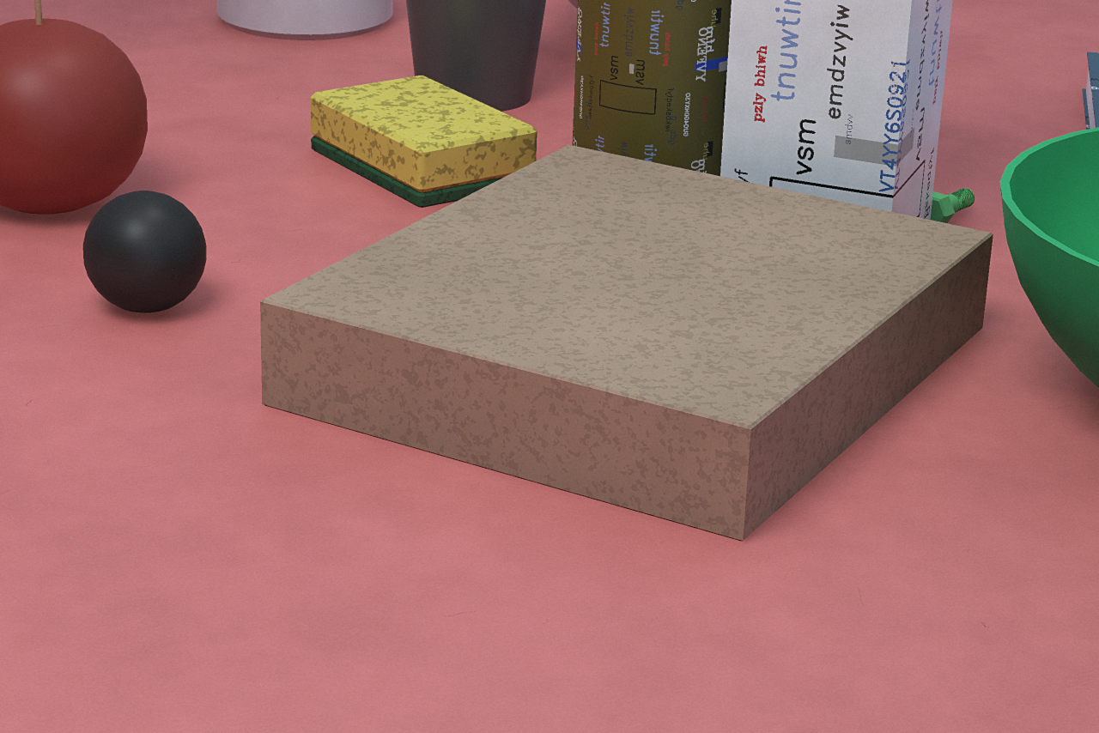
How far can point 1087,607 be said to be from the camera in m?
0.65

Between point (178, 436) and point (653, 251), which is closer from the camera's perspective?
point (178, 436)

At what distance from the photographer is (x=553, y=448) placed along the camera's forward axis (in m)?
0.70

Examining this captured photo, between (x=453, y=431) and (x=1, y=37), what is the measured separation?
284mm

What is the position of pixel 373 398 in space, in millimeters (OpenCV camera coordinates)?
(-55, 10, 731)

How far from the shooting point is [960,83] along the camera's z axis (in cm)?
112.6

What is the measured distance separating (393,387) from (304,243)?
18.4 cm

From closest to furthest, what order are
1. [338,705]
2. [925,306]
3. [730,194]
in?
[338,705]
[925,306]
[730,194]

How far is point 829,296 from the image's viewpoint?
759 mm

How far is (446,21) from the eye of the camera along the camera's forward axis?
103.7 centimetres

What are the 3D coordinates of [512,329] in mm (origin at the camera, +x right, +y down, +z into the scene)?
(-12, -12, 725)

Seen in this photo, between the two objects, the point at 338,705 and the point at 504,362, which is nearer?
the point at 338,705

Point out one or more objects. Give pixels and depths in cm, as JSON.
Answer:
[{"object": "box", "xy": [631, 333], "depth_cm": 72.5}, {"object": "bolt", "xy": [950, 204], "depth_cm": 93.2}]

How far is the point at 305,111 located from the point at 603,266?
0.31 meters

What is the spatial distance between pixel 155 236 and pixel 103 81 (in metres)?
0.11

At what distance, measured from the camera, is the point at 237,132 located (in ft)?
3.34

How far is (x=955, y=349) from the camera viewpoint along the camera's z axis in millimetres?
813

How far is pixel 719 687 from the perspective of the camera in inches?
23.78
